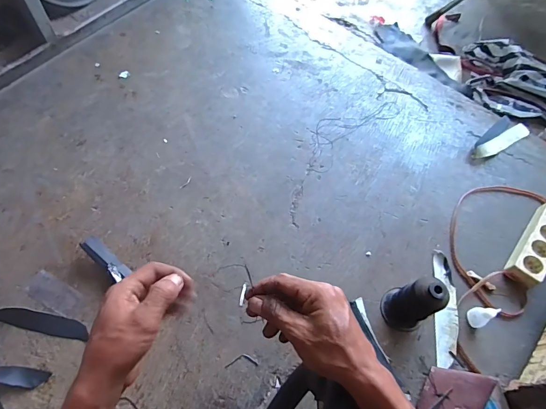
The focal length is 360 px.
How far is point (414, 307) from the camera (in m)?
0.601
